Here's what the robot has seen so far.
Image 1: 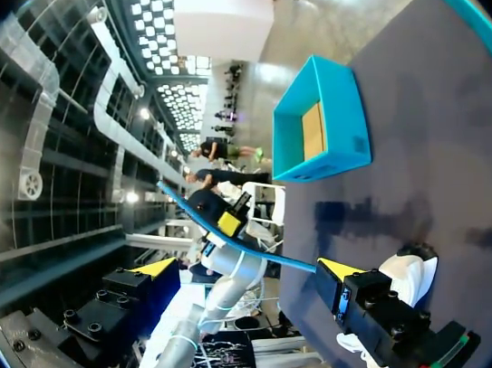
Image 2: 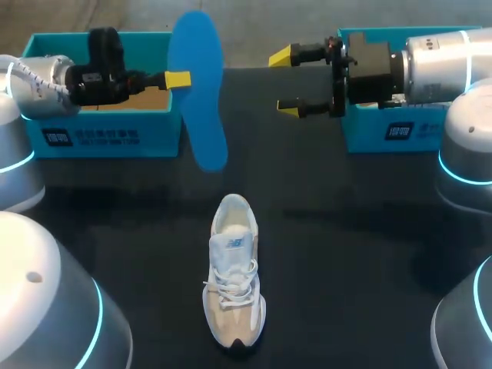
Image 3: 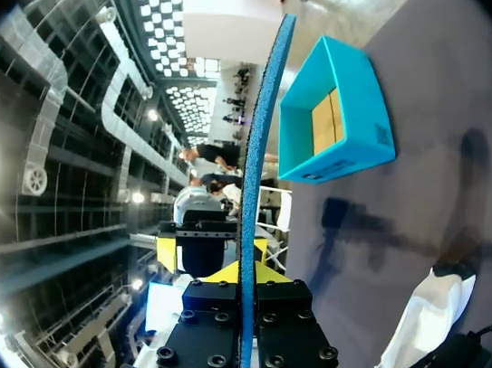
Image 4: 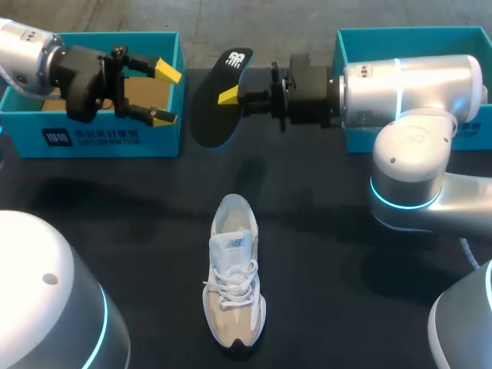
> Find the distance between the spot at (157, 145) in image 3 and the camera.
694 cm
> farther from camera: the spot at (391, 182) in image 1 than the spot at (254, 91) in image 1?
no
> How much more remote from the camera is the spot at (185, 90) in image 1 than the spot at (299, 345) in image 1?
529 cm
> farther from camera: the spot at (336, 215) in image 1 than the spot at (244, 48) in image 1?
no
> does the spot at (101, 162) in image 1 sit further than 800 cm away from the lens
no
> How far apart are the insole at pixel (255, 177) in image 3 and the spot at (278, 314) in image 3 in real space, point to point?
6 cm
